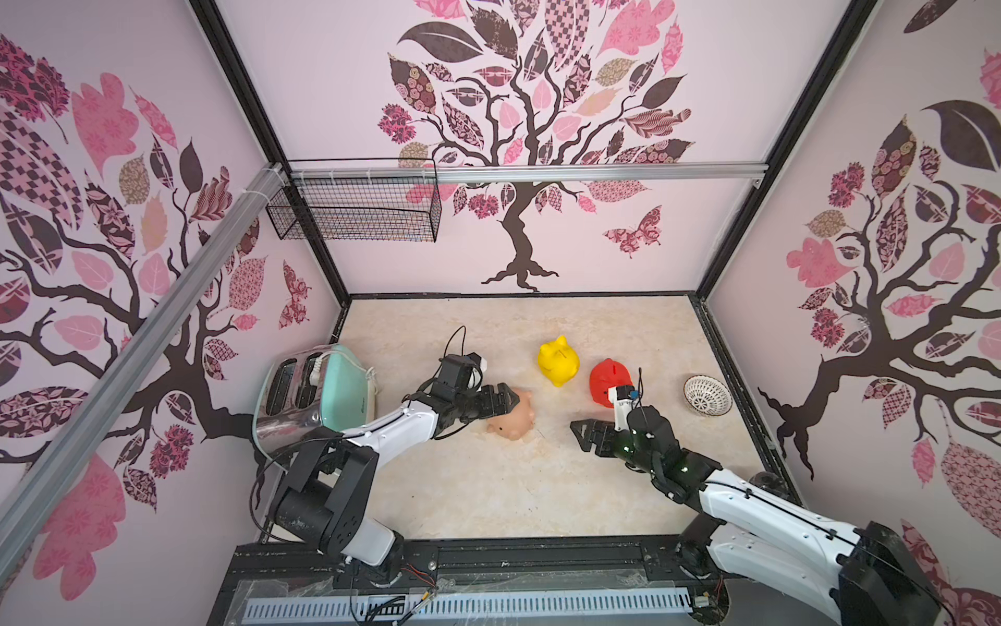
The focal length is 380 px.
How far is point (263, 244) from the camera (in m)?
0.848
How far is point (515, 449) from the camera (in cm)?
90.6
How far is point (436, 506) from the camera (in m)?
0.831
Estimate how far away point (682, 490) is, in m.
0.602
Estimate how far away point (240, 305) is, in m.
0.800
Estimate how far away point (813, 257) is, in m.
0.837
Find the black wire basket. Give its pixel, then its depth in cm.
(342, 211), 123.3 cm
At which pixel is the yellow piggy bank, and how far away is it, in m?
(557, 359), 0.969 m
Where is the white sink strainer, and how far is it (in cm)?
(709, 395), 97.7 cm
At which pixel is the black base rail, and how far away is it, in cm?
(635, 567), 75.4 cm
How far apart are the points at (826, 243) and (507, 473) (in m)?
0.857
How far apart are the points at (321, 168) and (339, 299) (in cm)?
43.6
